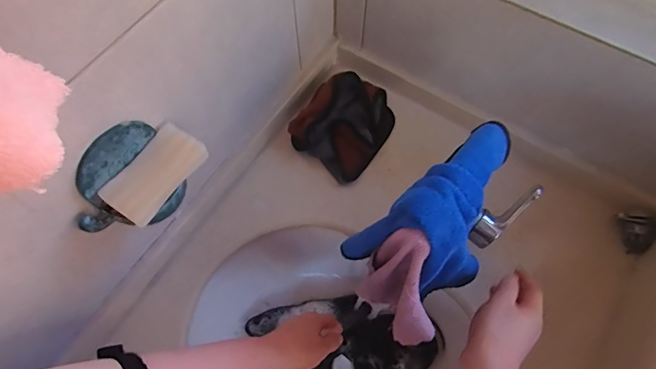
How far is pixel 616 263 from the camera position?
58.1cm

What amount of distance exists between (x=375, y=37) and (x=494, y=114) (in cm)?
21.5

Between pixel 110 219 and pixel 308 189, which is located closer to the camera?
pixel 110 219

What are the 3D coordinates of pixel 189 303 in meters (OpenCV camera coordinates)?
(-0.190, 0.163, 0.575)

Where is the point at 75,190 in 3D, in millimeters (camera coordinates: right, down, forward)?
(-231, 6, 385)

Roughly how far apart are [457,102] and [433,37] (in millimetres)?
124

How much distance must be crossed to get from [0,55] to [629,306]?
0.668m

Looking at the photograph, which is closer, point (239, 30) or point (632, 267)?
point (239, 30)

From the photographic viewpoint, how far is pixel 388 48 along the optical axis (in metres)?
0.632

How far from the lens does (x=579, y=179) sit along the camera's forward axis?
23.80 inches

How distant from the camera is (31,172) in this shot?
0.199 metres

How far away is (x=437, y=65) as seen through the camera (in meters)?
0.618

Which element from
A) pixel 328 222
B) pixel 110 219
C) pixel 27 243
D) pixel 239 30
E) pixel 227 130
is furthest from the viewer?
pixel 328 222

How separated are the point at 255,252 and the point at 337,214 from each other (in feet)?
0.441

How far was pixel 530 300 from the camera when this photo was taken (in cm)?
43.5

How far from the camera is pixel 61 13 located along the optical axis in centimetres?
29.5

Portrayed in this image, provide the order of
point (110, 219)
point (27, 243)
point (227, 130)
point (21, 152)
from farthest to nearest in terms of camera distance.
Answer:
point (227, 130) → point (110, 219) → point (27, 243) → point (21, 152)

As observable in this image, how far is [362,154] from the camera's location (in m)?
0.629

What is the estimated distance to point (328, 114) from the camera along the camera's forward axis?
64.2 cm

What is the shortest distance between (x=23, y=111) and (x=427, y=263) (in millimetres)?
278

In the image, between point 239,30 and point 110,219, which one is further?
point 239,30

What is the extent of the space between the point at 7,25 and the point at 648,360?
63.7 cm

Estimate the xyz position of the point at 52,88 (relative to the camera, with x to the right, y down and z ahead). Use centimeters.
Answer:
(-13.8, -4.8, 21.1)
